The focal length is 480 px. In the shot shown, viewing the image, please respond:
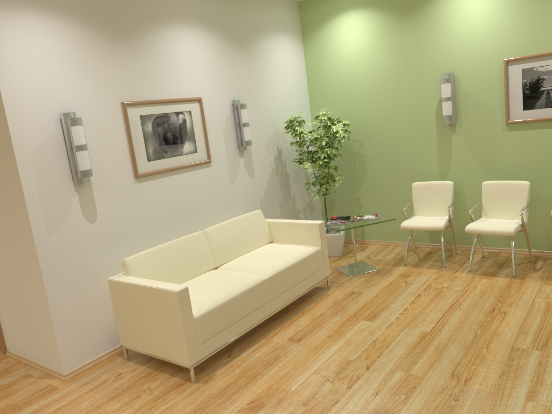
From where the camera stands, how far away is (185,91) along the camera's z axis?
16.0 ft

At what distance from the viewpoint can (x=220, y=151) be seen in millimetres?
5292

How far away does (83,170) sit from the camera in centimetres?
385

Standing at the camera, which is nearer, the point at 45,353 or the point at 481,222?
the point at 45,353

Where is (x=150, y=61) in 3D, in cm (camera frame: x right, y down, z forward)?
(-119, -137, 452)

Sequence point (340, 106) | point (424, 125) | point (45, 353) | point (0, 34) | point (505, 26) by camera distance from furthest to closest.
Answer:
point (340, 106)
point (424, 125)
point (505, 26)
point (45, 353)
point (0, 34)

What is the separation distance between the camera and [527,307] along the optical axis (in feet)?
13.6

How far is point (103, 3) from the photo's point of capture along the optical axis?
4125 mm

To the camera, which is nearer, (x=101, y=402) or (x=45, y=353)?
(x=101, y=402)

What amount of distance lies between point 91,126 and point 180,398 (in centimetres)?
232

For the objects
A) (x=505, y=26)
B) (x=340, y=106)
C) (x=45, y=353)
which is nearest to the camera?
(x=45, y=353)

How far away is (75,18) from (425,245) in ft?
15.3

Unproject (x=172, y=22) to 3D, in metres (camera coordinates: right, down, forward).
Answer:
(-1.02, -1.83, 4.73)

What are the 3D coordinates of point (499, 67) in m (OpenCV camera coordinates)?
(2.43, -1.51, 5.18)

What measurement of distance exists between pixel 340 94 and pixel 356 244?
207cm

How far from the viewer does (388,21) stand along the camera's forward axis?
5.78m

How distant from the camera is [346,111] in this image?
639cm

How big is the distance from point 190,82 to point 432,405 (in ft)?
12.1

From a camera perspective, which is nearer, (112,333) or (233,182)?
(112,333)

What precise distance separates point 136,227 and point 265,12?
126 inches

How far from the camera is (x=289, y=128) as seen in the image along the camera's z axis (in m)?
5.90

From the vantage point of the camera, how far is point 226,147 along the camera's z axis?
536 centimetres

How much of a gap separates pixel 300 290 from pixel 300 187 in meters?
2.14
